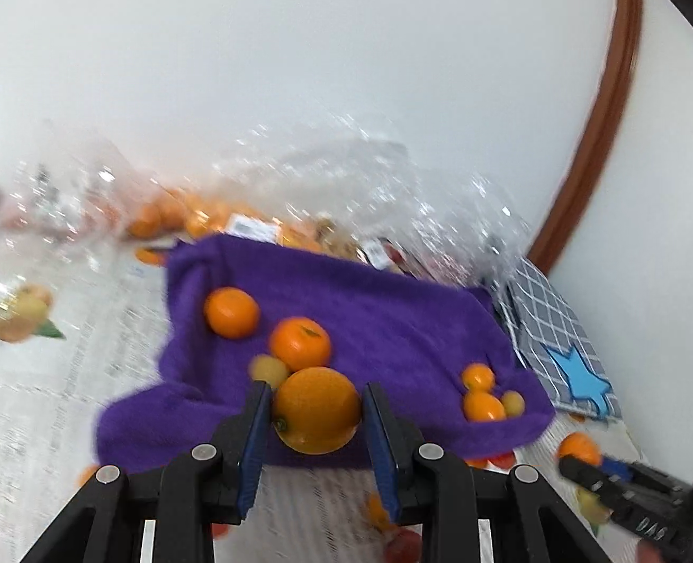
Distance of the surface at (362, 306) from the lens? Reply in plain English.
The surface at (362, 306) appears at a camera distance of 34.4 cm.
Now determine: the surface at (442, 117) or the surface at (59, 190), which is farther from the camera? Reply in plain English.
Between the surface at (442, 117) and the surface at (59, 190), the greater distance from the camera belongs to the surface at (442, 117).
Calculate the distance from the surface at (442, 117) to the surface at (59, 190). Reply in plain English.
Measured point to point, the surface at (442, 117) and the surface at (59, 190) are 52.2 cm apart.
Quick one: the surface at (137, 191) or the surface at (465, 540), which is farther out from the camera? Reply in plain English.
From the camera's viewpoint, the farther of the surface at (465, 540) and the surface at (137, 191) is the surface at (137, 191).
